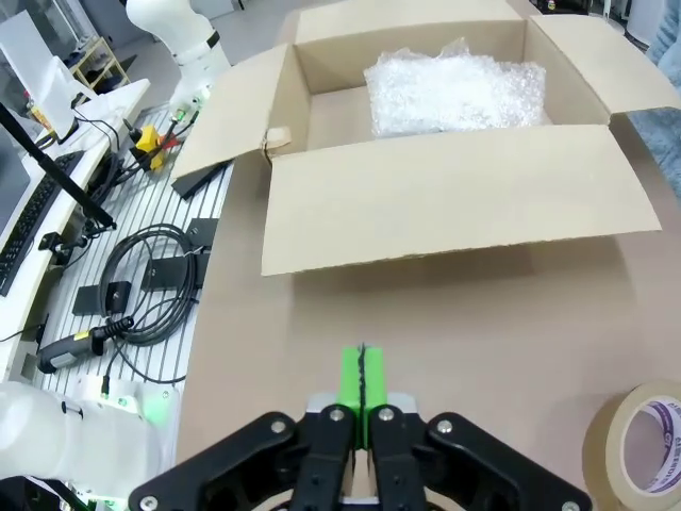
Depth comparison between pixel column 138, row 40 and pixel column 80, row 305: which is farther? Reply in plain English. It would be pixel column 138, row 40.
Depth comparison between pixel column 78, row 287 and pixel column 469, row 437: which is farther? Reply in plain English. It would be pixel column 78, row 287.
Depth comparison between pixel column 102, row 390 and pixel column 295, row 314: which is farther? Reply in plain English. It would be pixel column 102, row 390.
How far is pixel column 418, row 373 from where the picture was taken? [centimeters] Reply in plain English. 32.3 cm.
